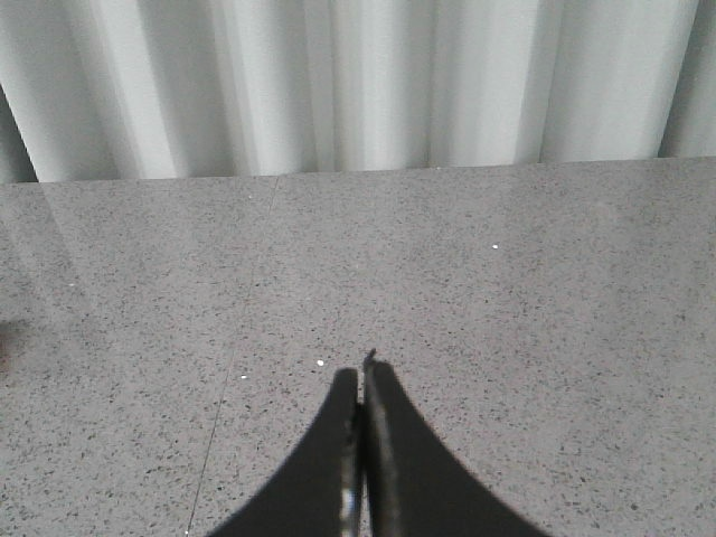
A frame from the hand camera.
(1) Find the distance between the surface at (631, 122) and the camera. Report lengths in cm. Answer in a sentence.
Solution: In camera coordinates, the surface at (631, 122) has a depth of 64.0 cm.
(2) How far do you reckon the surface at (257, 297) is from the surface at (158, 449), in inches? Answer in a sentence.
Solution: The direct distance between the surface at (257, 297) and the surface at (158, 449) works out to 5.9 in.
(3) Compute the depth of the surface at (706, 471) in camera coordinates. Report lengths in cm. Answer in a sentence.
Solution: The estimated depth of the surface at (706, 471) from the camera is 31.4 cm.
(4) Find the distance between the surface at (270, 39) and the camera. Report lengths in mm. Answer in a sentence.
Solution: The surface at (270, 39) appears at a camera distance of 572 mm.
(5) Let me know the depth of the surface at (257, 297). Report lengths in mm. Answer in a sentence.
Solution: Looking through the camera, the surface at (257, 297) is about 457 mm away.
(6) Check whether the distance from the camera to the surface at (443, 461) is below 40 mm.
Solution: no
